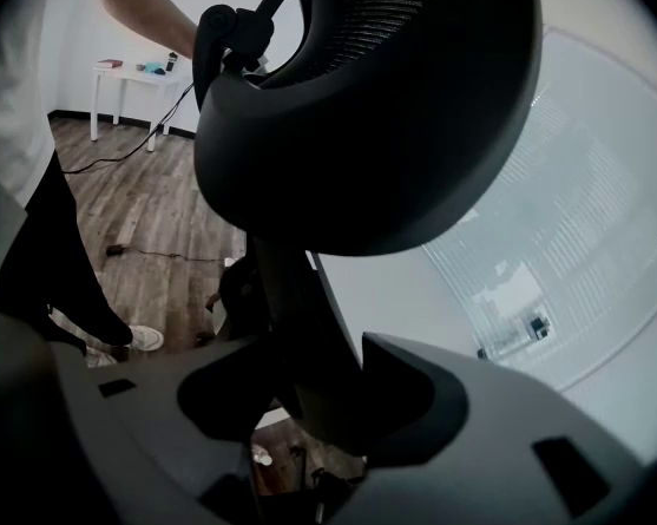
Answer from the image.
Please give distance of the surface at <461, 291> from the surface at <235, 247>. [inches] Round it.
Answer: 57
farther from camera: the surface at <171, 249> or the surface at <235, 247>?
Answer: surface at <235, 247>
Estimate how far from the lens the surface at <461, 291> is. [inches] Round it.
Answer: 23
